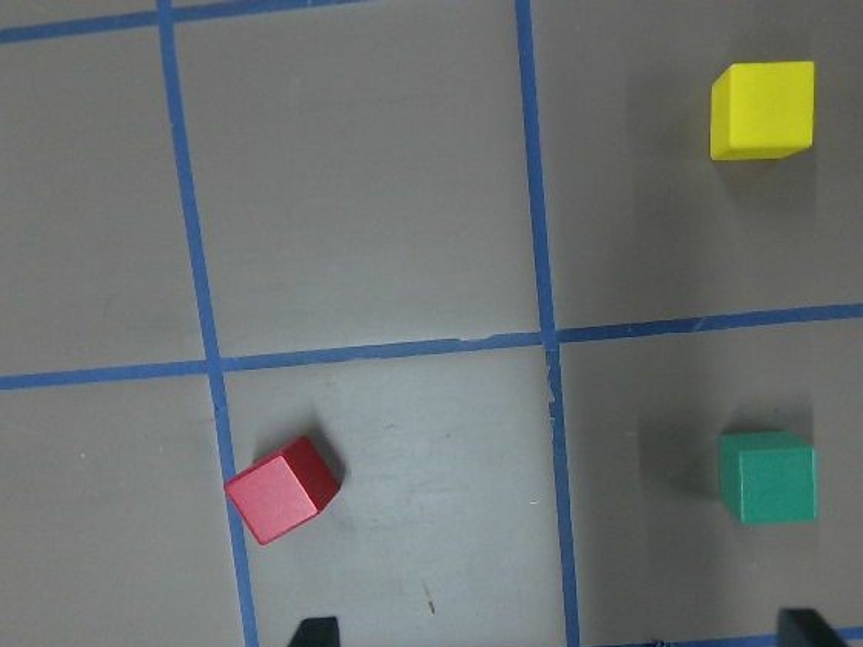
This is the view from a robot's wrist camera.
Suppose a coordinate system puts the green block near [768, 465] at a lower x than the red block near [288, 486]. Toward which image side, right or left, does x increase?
Left.
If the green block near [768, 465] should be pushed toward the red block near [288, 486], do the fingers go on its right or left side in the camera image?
Right.
